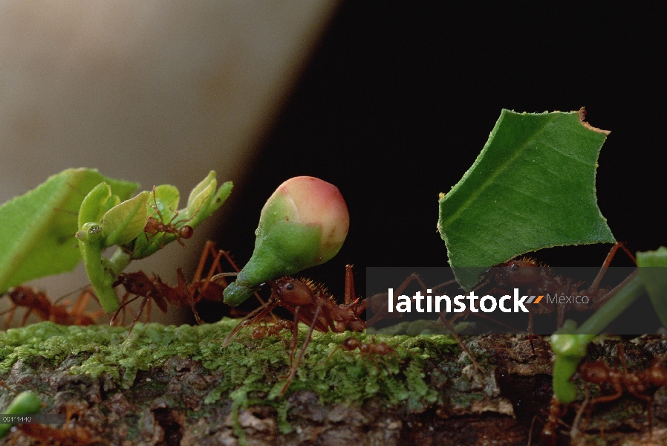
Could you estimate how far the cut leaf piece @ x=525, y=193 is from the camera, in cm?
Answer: 6.3 cm
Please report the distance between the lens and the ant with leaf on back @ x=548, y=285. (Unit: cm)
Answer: 7.2 cm
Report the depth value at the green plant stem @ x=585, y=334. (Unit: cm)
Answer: 5.3 cm
